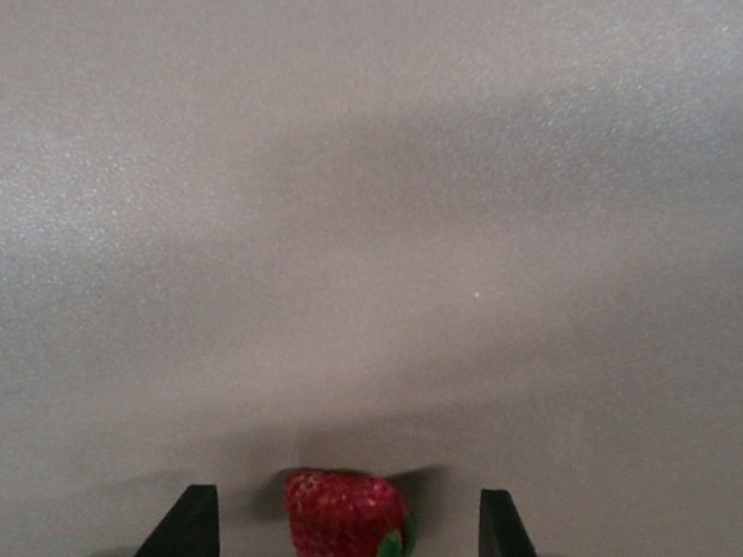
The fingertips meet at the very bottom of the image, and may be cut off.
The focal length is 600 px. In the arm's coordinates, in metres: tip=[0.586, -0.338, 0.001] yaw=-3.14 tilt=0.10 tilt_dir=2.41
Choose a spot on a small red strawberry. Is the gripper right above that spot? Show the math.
Small red strawberry: pixel (352, 519)
Spot straight below the gripper: (348, 535)
Error right in the picture ≈ 0.001 m
Error up in the picture ≈ 0.011 m
Picture right, in the arm's axes = (cos(yaw), sin(yaw)) = (cos(-3.14), sin(-3.14)) = (-1.000, -0.002)
Picture up, in the arm's axes = (-sin(yaw), cos(yaw)) = (0.002, -1.000)
Move = error right × picture right + error up × picture up = 0.001 × (-1.000, -0.002) + 0.011 × (0.002, -1.000) = (-0.001, -0.011) m
Goal = tip + move = (0.586, -0.338) + (-0.001, -0.011) = (0.585, -0.349) m
Length of the move = √((-0.001)² + (-0.011)²) = 0.011 m
Lined up (within 0.02 m)? 0.011 < 0.02, so yes
